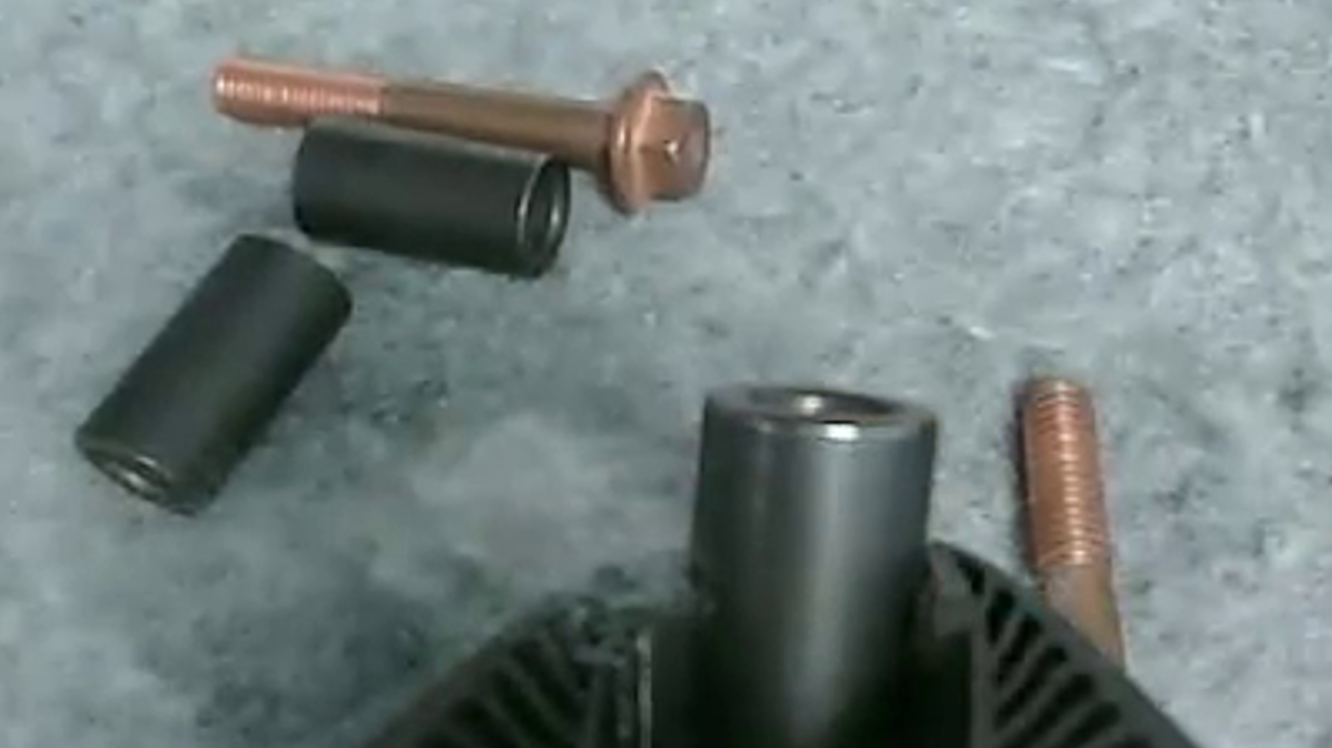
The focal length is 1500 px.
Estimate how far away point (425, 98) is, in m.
0.22
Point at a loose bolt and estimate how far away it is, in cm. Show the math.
Position in the image: (1069, 505)
Edge pixels: (1023, 527), (1105, 517)
Apparent size = √((1105 − 1023)² + (527 − 517)²) = 83 px
Actual size ≈ 1.0 cm
Depth = focal length × actual size ÷ apparent size = 1500 × 1.0 ÷ 83 = 18.1 cm
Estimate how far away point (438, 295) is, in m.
0.21
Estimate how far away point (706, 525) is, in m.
0.12
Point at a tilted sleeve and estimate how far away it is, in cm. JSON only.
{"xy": [215, 368], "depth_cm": 18.9}
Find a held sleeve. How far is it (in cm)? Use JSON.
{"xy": [812, 495], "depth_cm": 11.9}
